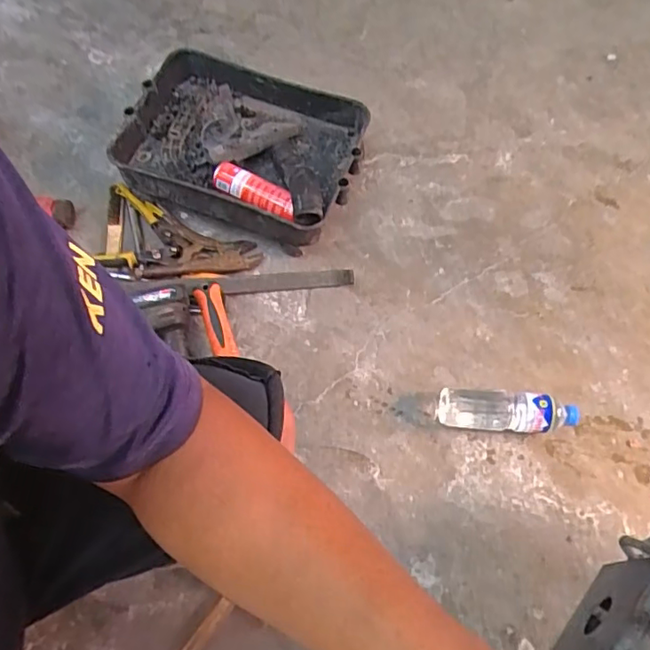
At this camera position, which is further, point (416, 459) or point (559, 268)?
point (559, 268)

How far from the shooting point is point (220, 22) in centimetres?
125.5

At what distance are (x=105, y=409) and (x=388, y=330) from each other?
0.688 m

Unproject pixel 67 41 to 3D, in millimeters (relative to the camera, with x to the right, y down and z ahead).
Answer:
(-539, -595, 1196)

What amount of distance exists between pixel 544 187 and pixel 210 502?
99.6 cm

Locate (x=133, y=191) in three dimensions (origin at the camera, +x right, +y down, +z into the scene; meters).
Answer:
(-0.333, -0.232, 0.992)

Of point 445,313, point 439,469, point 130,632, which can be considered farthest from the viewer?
point 445,313

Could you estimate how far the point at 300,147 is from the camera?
103.5cm

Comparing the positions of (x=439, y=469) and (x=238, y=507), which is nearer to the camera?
(x=238, y=507)

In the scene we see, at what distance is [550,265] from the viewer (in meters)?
1.045

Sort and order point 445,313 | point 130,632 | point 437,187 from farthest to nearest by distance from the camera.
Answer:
1. point 437,187
2. point 445,313
3. point 130,632

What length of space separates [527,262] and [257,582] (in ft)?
2.873

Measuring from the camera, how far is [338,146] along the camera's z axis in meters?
1.037

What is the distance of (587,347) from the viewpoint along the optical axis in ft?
3.186

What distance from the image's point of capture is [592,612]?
0.483m

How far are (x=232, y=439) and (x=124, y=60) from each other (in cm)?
108.4

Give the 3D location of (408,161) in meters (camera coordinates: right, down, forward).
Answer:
(0.160, -0.316, 1.100)

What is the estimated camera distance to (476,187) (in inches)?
44.03

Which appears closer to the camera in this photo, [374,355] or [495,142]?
[374,355]

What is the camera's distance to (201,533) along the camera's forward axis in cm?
33.0

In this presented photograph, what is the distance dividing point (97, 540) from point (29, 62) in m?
1.040

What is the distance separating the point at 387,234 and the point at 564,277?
12.97 inches

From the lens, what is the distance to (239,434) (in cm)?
35.6
